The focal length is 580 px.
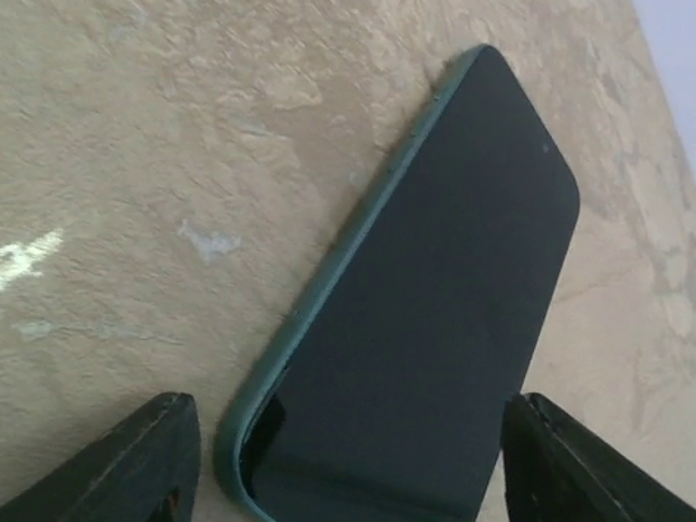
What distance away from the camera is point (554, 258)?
184mm

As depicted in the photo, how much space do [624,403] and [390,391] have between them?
15.0 cm

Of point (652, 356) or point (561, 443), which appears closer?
point (561, 443)

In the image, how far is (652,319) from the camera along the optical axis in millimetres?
267

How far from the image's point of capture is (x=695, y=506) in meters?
0.275

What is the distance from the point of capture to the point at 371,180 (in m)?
0.143

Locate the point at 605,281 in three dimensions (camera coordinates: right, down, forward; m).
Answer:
(0.105, 0.008, 0.235)

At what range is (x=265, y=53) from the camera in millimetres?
123

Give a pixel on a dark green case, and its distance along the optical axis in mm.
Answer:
[317, 319], 116 mm

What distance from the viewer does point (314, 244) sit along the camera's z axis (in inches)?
5.01

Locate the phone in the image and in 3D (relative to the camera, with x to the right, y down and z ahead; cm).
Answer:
[440, 305], at (2.3, 1.1, 14.2)

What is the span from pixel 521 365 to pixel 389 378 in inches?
2.11

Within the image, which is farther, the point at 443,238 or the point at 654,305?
the point at 654,305

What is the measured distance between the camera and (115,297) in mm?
96

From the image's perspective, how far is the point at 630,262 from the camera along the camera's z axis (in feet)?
0.843

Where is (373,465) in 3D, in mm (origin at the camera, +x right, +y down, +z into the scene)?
(5, 42, 121)

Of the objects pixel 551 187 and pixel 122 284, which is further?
pixel 551 187

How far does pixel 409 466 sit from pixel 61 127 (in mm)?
97

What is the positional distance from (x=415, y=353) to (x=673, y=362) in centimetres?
20.5
